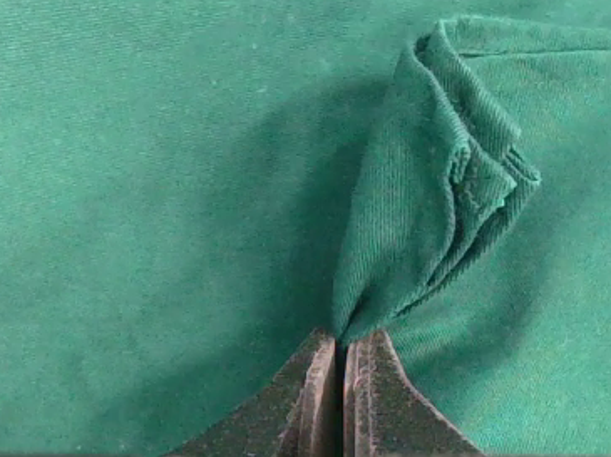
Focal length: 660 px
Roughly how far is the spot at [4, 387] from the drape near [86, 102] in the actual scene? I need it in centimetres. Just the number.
6.4
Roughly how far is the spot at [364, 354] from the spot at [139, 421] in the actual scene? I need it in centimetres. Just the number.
6.6
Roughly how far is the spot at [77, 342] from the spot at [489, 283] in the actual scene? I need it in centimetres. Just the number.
10.6
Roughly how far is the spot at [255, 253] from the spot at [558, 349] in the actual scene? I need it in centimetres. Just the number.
9.4
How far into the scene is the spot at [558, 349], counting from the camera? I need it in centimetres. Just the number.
18.5
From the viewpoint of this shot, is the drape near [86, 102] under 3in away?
no
